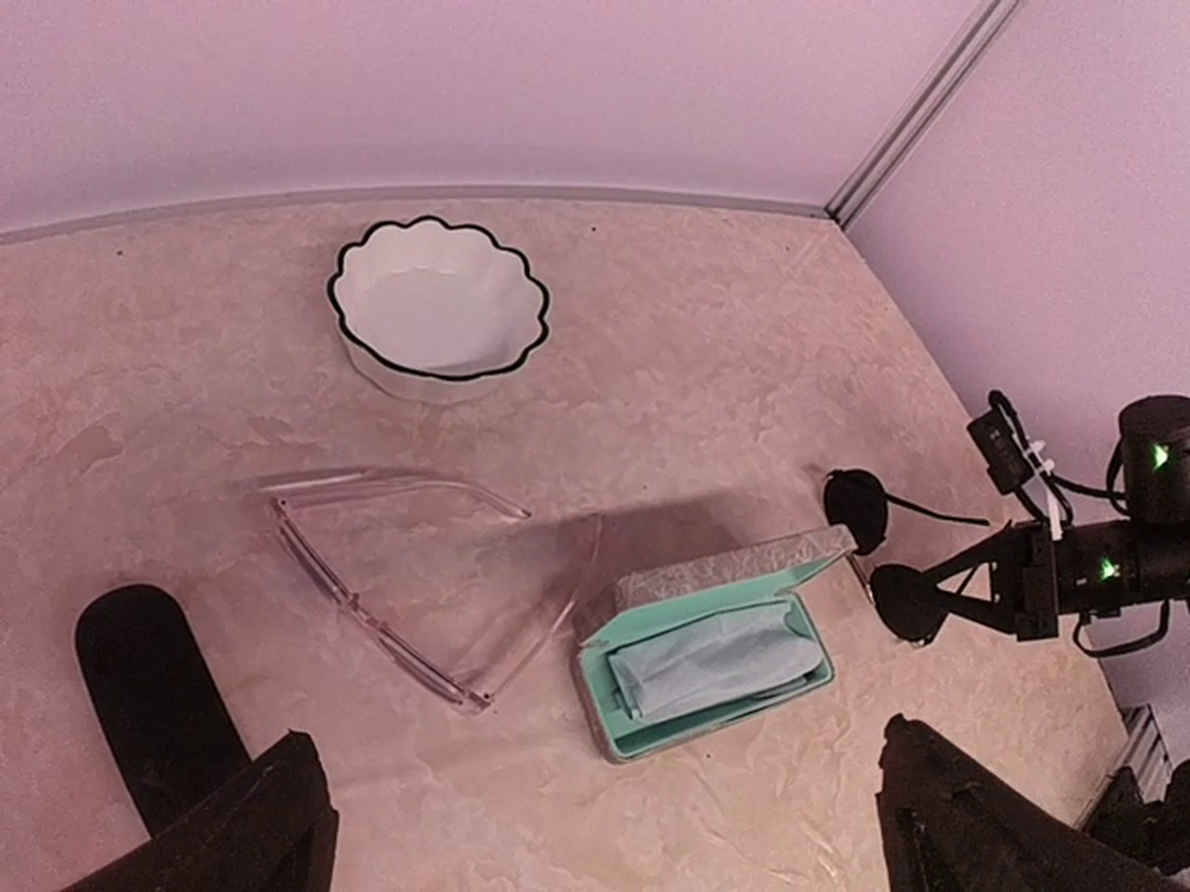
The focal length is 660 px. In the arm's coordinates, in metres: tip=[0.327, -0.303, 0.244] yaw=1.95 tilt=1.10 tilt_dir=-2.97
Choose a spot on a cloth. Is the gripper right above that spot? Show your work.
Cloth: at (733, 655)
Going straight down, the gripper lands at: (422, 815)
Offset right in the picture ≈ 0.164 m
Offset up in the picture ≈ 0.093 m
Picture right, in the arm's axes = (cos(yaw), sin(yaw)) = (cos(1.95), sin(1.95)) = (-0.370, 0.929)
Picture up, in the arm's axes = (-sin(yaw), cos(yaw)) = (-0.929, -0.370)
Move = offset right × picture right + offset up × picture up = 0.164 × (-0.370, 0.929) + 0.093 × (-0.929, -0.370) = (-0.147, 0.118) m
Goal = tip + move = (0.327, -0.303) + (-0.147, 0.118) = (0.180, -0.185) m
Length of the move = √((-0.147)² + 0.118²) = 0.189 m
Lined up (within 0.02 m)? 0.189 ≥ 0.02, so no
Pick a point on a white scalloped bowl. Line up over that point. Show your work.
White scalloped bowl: at (439, 305)
Going straight down, the gripper lands at: (422, 815)
Offset right in the picture ≈ -0.027 m (as if seen from straight overhead; perspective puts the point's pixel right of the landing spot)
Offset up in the picture ≈ 0.315 m
Picture right, in the arm's axes = (cos(yaw), sin(yaw)) = (cos(1.95), sin(1.95)) = (-0.370, 0.929)
Picture up, in the arm's axes = (-sin(yaw), cos(yaw)) = (-0.929, -0.370)
Move = offset right × picture right + offset up × picture up = -0.027 × (-0.370, 0.929) + 0.315 × (-0.929, -0.370) = (-0.283, -0.142) m
Goal = tip + move = (0.327, -0.303) + (-0.283, -0.142) = (0.044, -0.445) m
Length of the move = √((-0.283)² + (-0.142)²) = 0.317 m
Lined up before the move (within 0.02 m)? 0.317 ≥ 0.02, so no
